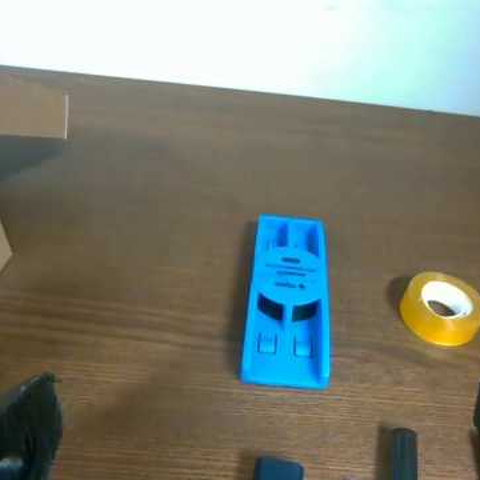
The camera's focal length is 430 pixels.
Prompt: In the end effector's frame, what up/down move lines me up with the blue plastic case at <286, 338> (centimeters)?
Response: Shift 10.2 centimeters down.

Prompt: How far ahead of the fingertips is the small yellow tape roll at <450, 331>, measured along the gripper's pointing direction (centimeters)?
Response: About 16.7 centimeters along the axis.

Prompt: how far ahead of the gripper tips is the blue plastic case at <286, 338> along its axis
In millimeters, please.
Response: Roughly 154 millimeters ahead of the tips.

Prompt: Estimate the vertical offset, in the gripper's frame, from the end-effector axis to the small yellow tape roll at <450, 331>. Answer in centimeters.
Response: It's 10.6 centimeters down.

